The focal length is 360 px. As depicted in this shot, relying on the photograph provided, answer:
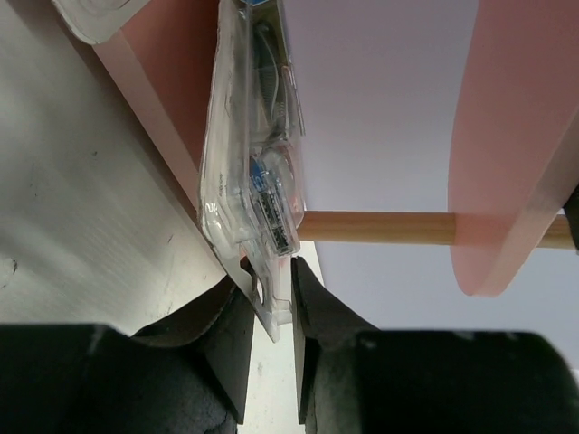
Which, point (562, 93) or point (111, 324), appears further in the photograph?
point (111, 324)

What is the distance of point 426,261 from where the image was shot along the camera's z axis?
619mm

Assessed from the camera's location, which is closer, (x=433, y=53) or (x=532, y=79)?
(x=532, y=79)

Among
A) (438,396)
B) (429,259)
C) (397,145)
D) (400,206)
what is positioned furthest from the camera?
(429,259)

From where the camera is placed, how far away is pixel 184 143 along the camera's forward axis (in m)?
0.164

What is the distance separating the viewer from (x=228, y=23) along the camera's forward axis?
12.2cm

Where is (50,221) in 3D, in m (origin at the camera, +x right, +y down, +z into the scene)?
(-0.087, 0.000, 0.130)

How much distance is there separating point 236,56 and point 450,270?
1.987 feet

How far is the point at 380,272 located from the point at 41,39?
63.6cm

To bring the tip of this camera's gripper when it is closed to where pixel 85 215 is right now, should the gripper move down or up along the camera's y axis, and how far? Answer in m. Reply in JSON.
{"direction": "up", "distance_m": 0.019}

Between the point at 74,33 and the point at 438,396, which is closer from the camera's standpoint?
the point at 438,396

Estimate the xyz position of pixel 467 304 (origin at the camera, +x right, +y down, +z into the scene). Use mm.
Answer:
(358, 166, 704)

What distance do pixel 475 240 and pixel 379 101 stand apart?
0.729ft

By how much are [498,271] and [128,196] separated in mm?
207

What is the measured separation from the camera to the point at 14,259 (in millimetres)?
117

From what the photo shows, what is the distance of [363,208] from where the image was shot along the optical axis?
54.6 centimetres

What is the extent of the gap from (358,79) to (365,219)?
16.3 centimetres

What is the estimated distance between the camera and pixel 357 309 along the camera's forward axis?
83.4cm

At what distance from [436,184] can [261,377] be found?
0.329m

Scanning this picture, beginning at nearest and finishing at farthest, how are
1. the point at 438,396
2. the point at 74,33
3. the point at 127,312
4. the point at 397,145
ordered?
the point at 438,396, the point at 74,33, the point at 127,312, the point at 397,145

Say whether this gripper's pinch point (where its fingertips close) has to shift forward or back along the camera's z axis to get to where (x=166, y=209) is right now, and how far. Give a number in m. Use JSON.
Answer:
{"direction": "forward", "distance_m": 0.051}

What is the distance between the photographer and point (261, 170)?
121 millimetres

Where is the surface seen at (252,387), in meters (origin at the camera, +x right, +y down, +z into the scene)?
(-0.034, 0.162, 0.344)

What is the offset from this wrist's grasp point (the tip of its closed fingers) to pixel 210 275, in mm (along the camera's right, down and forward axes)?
(-50, 22, 105)

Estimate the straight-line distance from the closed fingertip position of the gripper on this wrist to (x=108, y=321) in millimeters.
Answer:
81

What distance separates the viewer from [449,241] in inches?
12.36

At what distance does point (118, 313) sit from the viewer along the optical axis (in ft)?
0.541
